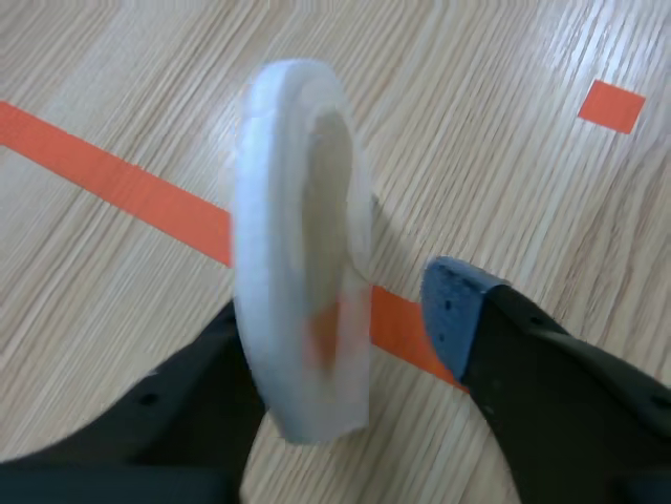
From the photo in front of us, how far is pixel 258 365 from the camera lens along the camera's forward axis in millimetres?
82

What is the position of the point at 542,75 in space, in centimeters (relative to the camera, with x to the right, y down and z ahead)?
(8.5, -7.8, 17.0)

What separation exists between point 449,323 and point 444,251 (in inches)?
1.39

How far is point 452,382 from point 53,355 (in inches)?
6.20

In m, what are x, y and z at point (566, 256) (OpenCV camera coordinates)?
(0.082, -0.002, 0.147)

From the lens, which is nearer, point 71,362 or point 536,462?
point 536,462

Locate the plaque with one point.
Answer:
[305, 242]

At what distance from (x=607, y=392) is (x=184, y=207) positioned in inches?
6.40

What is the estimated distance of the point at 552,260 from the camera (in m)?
0.15

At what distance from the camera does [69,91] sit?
209 millimetres

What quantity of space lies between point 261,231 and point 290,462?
0.10 meters

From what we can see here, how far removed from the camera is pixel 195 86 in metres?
0.20

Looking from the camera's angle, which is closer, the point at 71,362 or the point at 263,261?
the point at 263,261

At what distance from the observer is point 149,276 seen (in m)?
0.17

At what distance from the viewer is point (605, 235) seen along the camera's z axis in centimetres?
14.7

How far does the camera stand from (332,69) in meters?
0.19

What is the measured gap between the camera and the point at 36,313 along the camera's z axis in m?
0.17

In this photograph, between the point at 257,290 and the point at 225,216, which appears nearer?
the point at 257,290
